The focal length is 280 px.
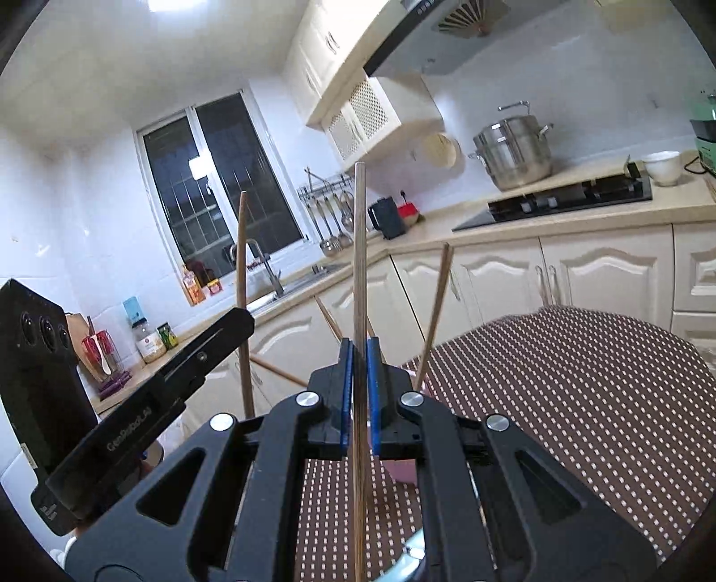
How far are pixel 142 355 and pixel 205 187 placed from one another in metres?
1.066

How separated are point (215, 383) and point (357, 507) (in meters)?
1.077

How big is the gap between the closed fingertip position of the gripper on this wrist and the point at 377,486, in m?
0.222

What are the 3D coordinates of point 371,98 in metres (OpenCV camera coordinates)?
(0.061, -0.887, 1.174)

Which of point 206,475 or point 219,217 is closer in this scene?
point 206,475

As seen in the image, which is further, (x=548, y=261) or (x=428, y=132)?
(x=428, y=132)

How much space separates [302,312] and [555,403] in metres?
0.994

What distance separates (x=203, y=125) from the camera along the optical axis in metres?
1.435

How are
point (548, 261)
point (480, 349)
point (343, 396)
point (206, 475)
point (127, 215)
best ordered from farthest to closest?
point (127, 215) → point (548, 261) → point (480, 349) → point (343, 396) → point (206, 475)

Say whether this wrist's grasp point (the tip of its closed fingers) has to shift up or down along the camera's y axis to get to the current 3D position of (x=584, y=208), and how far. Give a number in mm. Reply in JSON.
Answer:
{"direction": "up", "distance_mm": 210}

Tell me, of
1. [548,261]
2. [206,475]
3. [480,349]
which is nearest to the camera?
[206,475]

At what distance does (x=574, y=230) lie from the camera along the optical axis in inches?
19.73

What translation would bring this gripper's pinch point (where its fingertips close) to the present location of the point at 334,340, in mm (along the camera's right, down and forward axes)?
(-106, 233, 1030)

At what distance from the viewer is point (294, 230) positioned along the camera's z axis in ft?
5.572

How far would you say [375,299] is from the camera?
125.2cm

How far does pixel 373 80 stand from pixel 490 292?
108.7 centimetres

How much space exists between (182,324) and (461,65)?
1975mm

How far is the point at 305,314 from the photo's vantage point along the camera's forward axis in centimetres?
111.9

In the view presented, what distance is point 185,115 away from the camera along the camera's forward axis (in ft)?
4.529

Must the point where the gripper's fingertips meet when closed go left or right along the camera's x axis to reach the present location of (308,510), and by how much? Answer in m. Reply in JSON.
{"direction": "left", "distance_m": 0.058}

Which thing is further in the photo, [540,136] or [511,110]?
[511,110]

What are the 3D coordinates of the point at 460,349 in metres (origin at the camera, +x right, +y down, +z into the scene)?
(0.169, 0.121, 0.430)

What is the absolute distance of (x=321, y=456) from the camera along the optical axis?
0.062 meters

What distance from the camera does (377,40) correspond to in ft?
2.951

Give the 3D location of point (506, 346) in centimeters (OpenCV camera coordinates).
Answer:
(22.7, 10.8, 37.4)

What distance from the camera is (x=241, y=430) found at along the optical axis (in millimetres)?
65

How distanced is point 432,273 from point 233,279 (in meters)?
1.119
